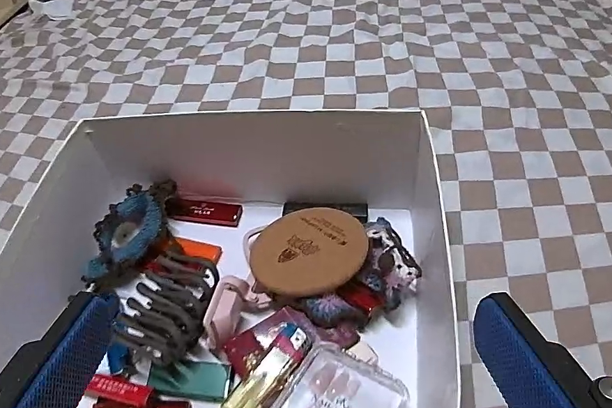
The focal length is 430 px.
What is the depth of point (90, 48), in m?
0.679
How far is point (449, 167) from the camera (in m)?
0.428
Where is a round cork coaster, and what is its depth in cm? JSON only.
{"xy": [308, 252], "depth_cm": 34.1}
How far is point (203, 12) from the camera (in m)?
0.746
